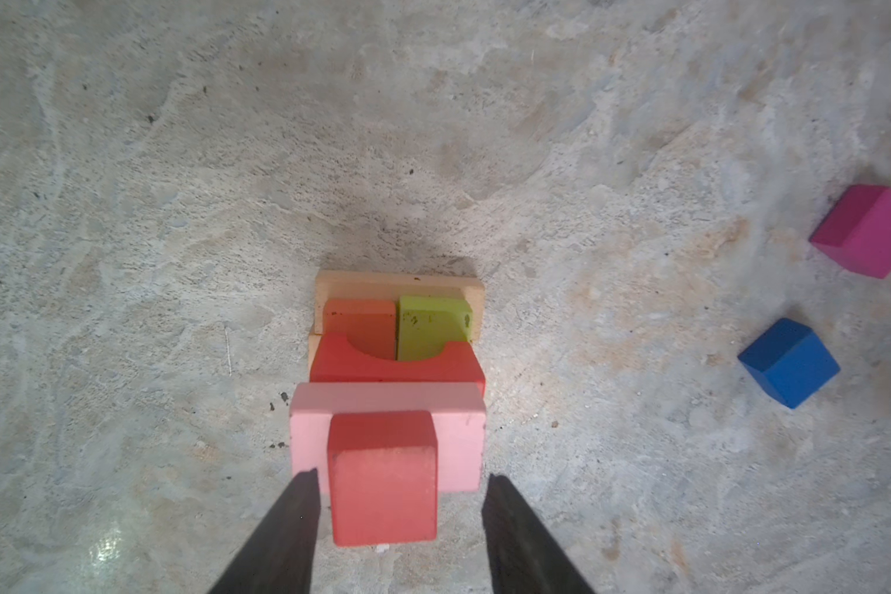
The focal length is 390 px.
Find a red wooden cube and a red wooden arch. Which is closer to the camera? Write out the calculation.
Red wooden cube: at (382, 476), depth ≈ 10.4 cm
Red wooden arch: at (394, 372), depth ≈ 13.4 cm
Depths: 10.4 < 13.4
Closer: red wooden cube
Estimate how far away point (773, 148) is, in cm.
18.0
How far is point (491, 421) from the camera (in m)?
0.207
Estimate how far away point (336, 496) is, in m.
0.105
